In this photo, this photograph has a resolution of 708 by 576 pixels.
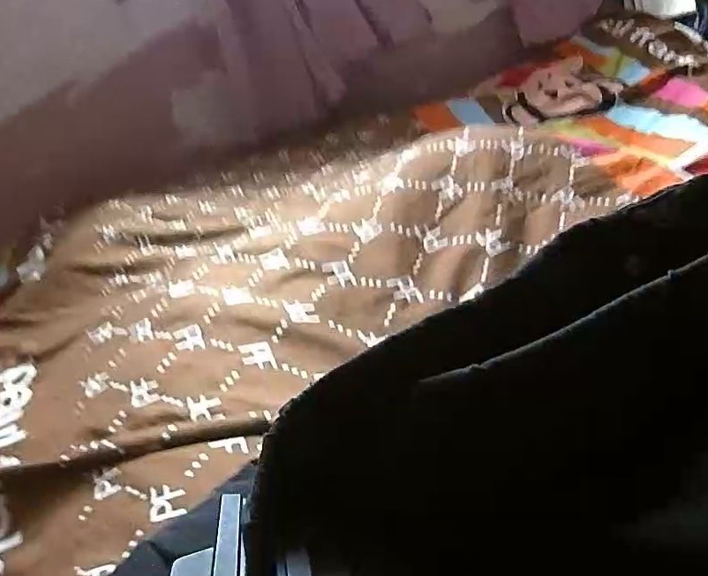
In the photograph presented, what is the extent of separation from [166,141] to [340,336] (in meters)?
0.803

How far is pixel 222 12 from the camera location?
0.949 m

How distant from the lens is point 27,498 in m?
0.373

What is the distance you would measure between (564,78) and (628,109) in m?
0.177

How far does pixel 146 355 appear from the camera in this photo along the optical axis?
1.558 feet

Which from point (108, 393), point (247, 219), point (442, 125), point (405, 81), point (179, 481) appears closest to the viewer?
point (179, 481)

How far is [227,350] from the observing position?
458 millimetres

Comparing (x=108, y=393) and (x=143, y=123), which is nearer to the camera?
(x=108, y=393)

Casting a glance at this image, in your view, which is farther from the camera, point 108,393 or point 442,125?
point 442,125

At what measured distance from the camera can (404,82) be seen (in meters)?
1.155

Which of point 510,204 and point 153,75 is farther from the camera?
point 153,75

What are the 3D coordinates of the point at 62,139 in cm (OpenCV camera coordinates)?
(-59.3, -33.6, 99.3)

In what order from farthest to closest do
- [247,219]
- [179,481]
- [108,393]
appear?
[247,219], [108,393], [179,481]

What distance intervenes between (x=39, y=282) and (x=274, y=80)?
1.969 feet

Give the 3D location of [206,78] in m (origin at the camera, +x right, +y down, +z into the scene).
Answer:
(-0.290, -0.451, 1.052)

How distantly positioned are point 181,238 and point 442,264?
40.9 cm

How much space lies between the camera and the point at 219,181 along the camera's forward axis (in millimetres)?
962

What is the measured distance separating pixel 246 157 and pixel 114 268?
428 millimetres

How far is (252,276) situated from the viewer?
1.807ft

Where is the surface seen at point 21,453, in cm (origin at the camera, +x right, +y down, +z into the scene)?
(-30.8, 15.0, 41.9)

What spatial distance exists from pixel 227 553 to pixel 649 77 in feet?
3.977

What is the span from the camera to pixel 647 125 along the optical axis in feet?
2.781

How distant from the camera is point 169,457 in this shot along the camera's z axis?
1.175 feet
